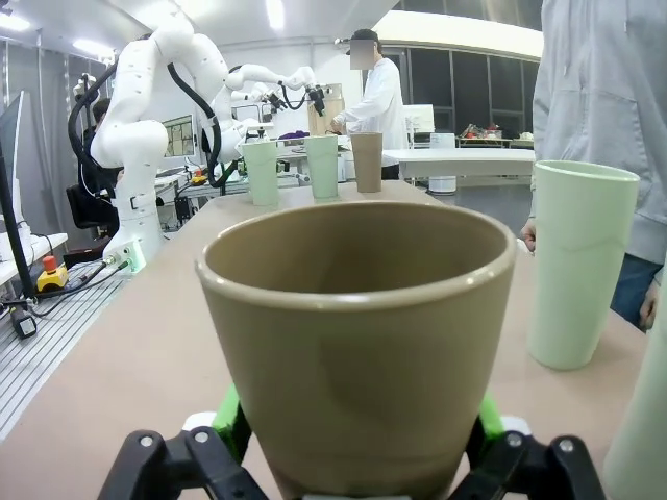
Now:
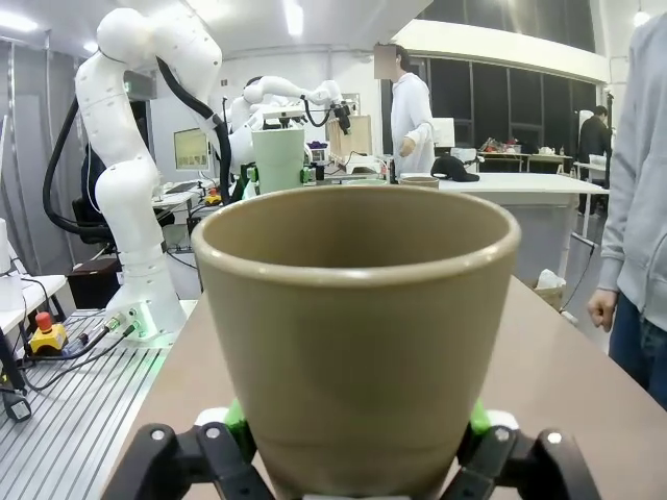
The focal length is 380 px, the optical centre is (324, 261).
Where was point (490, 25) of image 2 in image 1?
[468, 15]
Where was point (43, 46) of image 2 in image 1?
[35, 44]
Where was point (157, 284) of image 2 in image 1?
[148, 225]
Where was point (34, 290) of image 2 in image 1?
[41, 243]
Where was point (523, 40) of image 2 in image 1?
[503, 28]
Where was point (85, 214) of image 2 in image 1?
[79, 200]
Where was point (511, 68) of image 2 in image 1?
[491, 56]
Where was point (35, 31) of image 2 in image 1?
[28, 30]
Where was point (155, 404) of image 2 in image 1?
[141, 278]
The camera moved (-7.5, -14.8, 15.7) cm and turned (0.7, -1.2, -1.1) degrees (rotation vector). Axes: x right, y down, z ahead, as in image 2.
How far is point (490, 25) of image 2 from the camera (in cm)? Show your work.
In image 1: (468, 15)
Lens distortion: too large to triangulate
Depth ≈ 408.4 cm
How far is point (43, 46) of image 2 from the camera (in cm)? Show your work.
In image 1: (35, 44)
Lens distortion: too large to triangulate
Depth ≈ 265.3 cm
